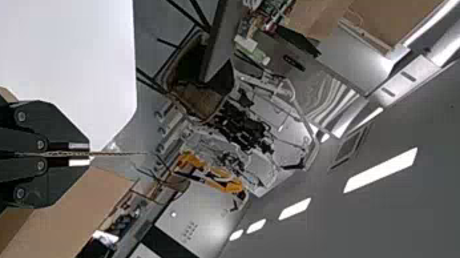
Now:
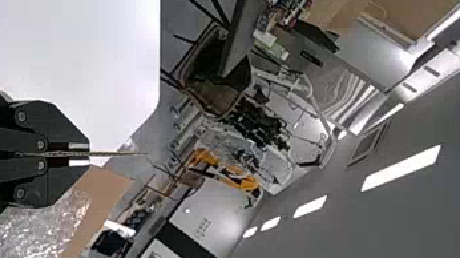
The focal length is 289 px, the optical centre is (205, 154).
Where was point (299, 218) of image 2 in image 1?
[284, 220]
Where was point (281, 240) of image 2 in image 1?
[267, 242]
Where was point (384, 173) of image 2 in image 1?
[366, 175]
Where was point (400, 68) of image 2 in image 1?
[379, 73]
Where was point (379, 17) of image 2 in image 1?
[358, 24]
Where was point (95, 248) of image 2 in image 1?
[77, 256]
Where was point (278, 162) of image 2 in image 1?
[263, 165]
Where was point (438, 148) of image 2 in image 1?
[415, 150]
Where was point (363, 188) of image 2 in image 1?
[346, 189]
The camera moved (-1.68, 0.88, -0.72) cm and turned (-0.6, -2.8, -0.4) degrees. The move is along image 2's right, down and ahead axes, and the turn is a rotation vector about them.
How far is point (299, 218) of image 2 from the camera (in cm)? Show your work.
Match in image 1: (284, 220)
Lens distortion: small
Corrected for the turn = (284, 220) rotated by (0.6, 2.8, 0.4) degrees = (299, 218)
Parallax in x = 299 - 299 = 0 px, too small to triangulate
Depth ≈ 589.7 cm
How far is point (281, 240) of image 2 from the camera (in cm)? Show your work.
Match in image 1: (267, 242)
Lens distortion: small
Corrected for the turn = (267, 242) rotated by (0.6, 2.8, 0.4) degrees = (281, 240)
Parallax in x = 281 - 281 = 0 px, too small to triangulate
Depth ≈ 608.6 cm
